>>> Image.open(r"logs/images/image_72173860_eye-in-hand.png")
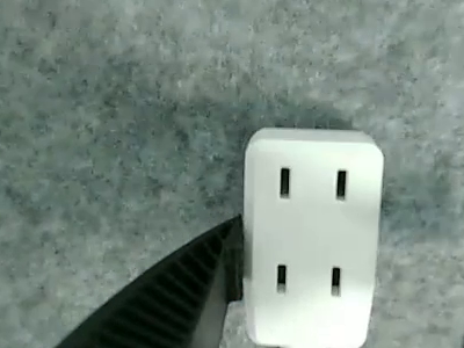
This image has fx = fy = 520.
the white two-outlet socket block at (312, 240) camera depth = 11.4 centimetres.
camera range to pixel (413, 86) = 11.6 centimetres.
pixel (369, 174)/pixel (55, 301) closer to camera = Pixel (369, 174).
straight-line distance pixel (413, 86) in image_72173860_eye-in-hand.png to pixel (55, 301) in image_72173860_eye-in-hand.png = 10.3 centimetres.
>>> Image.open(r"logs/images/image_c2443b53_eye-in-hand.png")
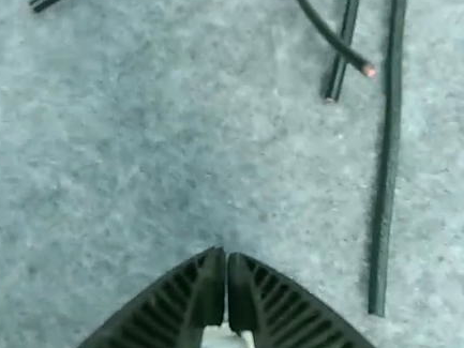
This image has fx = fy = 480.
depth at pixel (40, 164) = 15.2 centimetres.
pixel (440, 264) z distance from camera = 14.7 centimetres.
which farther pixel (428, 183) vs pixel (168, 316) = Pixel (428, 183).
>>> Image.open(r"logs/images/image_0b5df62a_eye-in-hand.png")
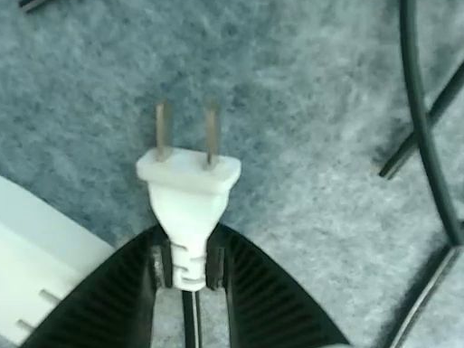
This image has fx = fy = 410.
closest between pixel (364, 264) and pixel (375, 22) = Pixel (375, 22).
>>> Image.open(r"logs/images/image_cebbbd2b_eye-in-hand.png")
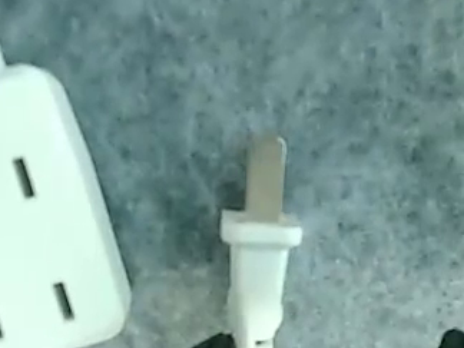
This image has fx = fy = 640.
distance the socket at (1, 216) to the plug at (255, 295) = 4.5 centimetres.
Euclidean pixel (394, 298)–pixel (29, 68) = 8.5 centimetres.
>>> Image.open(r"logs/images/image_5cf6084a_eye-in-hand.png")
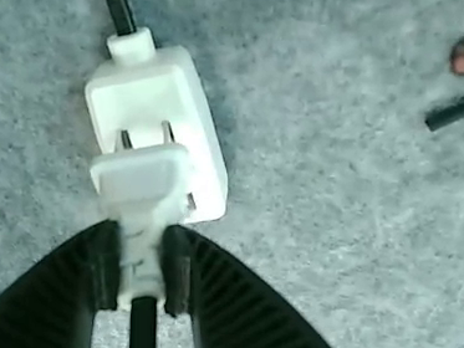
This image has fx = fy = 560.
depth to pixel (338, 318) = 21.1 centimetres.
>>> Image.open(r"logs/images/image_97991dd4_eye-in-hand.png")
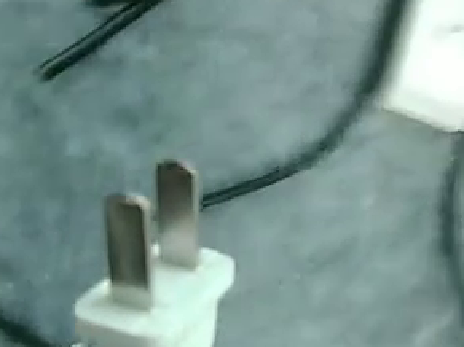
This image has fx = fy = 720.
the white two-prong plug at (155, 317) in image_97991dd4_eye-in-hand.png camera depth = 9.9 centimetres.
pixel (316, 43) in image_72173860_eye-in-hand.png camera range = 11.8 centimetres.
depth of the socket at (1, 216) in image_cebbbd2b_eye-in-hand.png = 10.9 centimetres.
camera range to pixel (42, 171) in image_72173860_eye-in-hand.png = 13.3 centimetres.
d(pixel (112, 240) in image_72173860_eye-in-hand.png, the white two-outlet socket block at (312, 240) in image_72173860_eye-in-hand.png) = 5.1 centimetres.
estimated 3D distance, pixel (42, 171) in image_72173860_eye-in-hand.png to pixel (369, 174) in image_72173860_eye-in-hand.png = 7.9 centimetres.
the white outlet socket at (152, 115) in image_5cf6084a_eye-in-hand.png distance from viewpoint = 14.7 centimetres.
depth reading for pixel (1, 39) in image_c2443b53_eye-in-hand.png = 16.0 centimetres.
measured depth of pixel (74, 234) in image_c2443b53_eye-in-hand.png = 14.8 centimetres.
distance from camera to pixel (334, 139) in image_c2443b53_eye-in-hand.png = 15.6 centimetres.
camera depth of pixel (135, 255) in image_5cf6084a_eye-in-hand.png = 12.1 centimetres.
